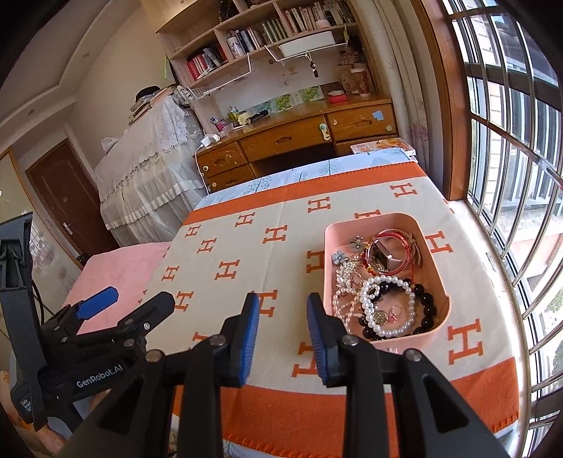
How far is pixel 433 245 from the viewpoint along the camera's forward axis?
255 millimetres

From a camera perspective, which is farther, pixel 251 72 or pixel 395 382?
pixel 251 72

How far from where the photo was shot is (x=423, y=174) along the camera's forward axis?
0.372 meters

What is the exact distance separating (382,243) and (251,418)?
10.96 inches

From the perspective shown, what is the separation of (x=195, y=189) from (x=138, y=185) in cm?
52.8

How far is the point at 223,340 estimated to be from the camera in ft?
0.256

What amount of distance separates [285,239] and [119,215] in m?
2.039

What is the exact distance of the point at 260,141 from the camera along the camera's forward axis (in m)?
1.070

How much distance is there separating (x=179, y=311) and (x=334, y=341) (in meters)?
0.352

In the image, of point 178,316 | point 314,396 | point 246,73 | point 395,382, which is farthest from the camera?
point 246,73

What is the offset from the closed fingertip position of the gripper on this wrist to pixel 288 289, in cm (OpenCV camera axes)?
(0.8, 2.9, 17.3)

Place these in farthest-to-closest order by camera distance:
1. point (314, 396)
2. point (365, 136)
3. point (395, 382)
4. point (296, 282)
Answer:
point (365, 136) → point (296, 282) → point (314, 396) → point (395, 382)

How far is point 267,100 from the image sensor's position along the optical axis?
1340 millimetres

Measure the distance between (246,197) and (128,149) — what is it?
156.3 centimetres

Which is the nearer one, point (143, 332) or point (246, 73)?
point (143, 332)

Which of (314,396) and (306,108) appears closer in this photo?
(314,396)

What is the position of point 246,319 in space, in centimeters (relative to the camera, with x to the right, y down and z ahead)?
(-1.6, 3.5, 9.3)

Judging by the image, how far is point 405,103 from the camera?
721 mm

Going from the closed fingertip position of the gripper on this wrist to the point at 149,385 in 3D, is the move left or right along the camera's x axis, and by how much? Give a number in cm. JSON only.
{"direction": "left", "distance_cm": 4.6}

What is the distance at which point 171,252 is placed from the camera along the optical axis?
1.697ft

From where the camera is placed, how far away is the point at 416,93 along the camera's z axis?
645mm

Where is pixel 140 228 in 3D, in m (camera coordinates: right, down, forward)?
(-1.264, -0.124, 1.618)

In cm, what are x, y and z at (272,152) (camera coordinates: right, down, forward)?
(-5.2, -49.3, 110.4)

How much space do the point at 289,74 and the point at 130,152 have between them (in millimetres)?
1391

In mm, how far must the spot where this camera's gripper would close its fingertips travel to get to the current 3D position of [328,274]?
139

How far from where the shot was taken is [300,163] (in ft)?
3.822

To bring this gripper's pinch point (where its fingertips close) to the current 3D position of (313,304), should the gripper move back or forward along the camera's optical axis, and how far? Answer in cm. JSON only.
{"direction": "back", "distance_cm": 2.2}
